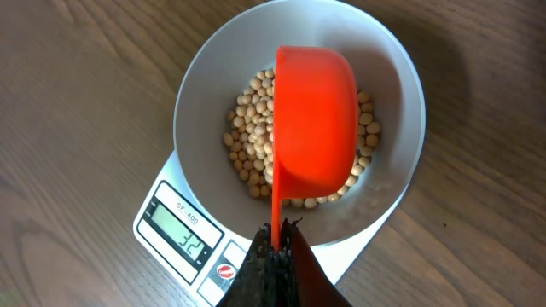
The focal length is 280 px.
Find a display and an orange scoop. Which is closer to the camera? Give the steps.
Display: pixel (164, 218), depth ~ 22.2 cm
Orange scoop: pixel (316, 119), depth ~ 9.2 cm
Comparison: 9.2 < 22.2
Closer to the camera: orange scoop
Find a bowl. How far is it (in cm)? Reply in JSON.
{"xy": [327, 24], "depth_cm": 13.4}
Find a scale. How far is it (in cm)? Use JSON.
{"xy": [200, 251], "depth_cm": 21.1}
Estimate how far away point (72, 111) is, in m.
0.282
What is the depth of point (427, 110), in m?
0.189
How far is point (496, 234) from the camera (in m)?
0.174
